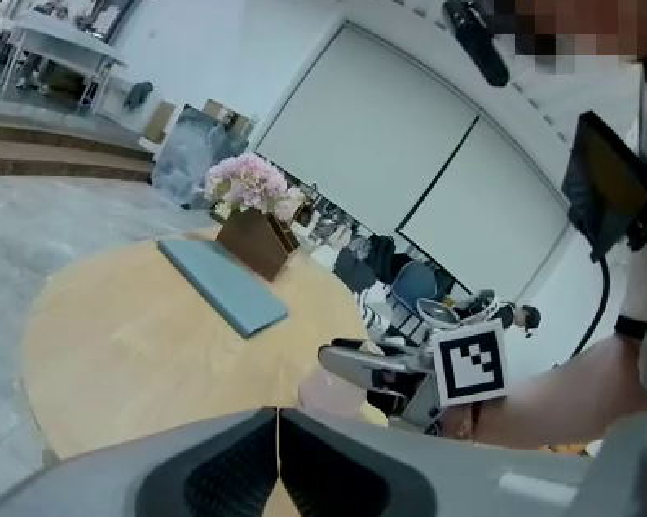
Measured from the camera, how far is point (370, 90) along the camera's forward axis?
7.959 feet

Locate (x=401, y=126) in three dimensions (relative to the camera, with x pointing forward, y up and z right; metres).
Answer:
(2.495, 1.400, 0.856)

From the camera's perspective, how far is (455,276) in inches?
108.92

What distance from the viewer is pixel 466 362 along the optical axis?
0.641 feet

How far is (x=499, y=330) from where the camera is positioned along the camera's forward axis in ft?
0.63

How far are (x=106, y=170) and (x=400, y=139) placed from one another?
8.985ft

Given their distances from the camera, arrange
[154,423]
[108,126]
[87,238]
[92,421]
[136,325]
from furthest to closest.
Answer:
[108,126], [87,238], [136,325], [154,423], [92,421]

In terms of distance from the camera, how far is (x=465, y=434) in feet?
0.65

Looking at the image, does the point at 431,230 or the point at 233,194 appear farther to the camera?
the point at 431,230

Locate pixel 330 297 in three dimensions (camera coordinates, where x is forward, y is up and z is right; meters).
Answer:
(0.721, -0.115, 0.021)

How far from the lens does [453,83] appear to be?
2.34 metres

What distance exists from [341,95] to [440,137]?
3.742 ft

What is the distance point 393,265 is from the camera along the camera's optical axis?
2.71 meters

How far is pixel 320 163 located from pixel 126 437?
106.88 inches

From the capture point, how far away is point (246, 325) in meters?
0.31

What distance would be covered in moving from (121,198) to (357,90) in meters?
2.48

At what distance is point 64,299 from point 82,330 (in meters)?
0.04

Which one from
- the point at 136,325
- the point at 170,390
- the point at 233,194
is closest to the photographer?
the point at 170,390

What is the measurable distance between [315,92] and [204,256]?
2.71 metres

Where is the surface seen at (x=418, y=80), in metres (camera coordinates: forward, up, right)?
(2.394, 1.932, 1.081)

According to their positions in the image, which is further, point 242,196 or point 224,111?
point 224,111

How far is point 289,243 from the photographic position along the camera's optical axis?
606 mm

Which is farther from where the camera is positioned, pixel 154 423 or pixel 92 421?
pixel 154 423
